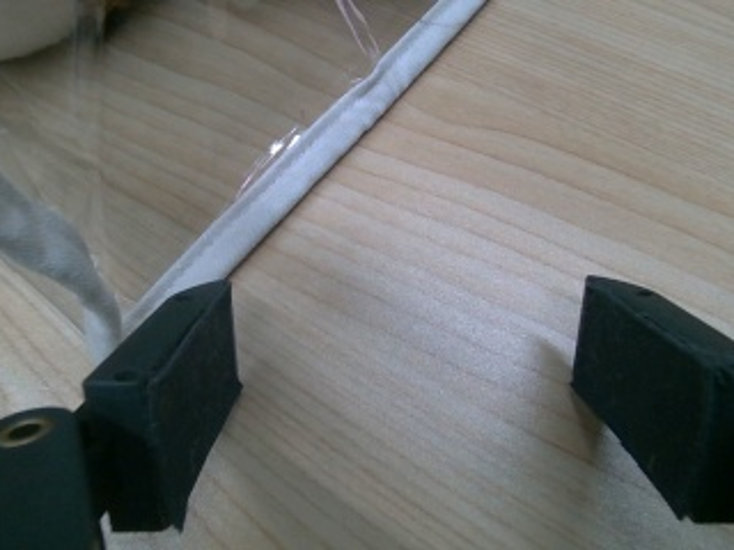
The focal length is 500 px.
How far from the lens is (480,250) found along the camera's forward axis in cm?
12.1

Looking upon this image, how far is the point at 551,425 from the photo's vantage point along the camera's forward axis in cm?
10.1

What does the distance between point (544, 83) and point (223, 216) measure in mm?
102

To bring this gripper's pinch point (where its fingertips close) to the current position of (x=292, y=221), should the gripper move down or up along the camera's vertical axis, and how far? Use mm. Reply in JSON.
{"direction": "up", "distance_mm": 20}

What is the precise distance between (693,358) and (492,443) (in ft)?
0.149

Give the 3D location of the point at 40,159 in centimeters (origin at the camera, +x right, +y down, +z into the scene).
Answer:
(-9.1, -3.2, 13.8)

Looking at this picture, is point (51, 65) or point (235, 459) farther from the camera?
point (51, 65)

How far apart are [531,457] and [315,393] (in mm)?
45

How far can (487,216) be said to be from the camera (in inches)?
4.96

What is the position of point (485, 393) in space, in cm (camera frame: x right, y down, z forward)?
(2.5, 2.5, 10.4)

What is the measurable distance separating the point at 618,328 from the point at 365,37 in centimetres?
12.6

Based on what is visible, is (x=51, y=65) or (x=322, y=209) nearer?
(x=322, y=209)

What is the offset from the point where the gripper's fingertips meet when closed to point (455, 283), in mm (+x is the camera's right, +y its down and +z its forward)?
(12, -5, 4)

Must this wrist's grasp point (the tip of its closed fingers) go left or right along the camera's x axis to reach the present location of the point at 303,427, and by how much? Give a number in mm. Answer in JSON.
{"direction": "left", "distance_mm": 21}

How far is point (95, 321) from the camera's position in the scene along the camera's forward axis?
108 mm

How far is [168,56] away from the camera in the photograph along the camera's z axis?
0.519ft

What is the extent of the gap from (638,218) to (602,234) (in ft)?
0.038

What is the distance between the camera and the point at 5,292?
117 millimetres

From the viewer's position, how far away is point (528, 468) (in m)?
0.096

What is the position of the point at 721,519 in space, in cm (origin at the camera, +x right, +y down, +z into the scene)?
(4.7, 3.2, 6.6)

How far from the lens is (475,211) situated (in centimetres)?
12.6

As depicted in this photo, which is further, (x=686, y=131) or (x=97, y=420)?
(x=686, y=131)

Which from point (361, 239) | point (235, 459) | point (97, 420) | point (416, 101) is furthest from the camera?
point (416, 101)

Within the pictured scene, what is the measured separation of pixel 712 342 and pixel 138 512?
77mm

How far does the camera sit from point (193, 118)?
0.144 metres

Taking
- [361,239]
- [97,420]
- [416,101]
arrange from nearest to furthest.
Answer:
[97,420] < [361,239] < [416,101]

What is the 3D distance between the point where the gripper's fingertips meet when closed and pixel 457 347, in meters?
0.015
